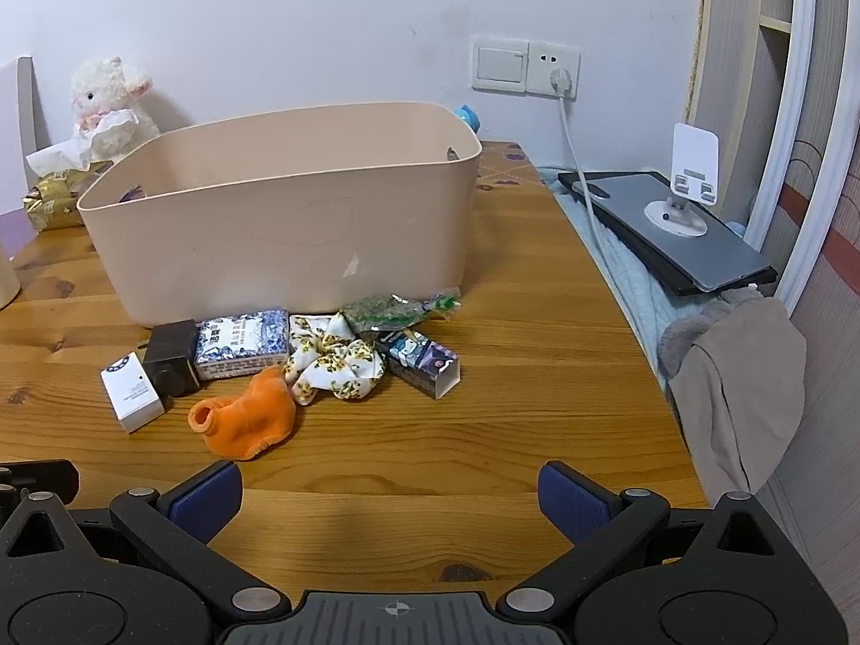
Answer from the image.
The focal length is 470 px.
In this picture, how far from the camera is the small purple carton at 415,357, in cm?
Estimated at 28.0 cm.
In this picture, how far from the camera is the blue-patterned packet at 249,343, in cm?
Estimated at 29.3 cm.
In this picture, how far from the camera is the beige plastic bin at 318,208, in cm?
Estimated at 27.4 cm.
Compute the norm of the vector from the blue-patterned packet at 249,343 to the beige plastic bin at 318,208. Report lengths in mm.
Estimated: 98 mm.
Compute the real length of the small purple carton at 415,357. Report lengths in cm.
It's about 5.6 cm long.
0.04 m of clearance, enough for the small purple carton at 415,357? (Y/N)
Y
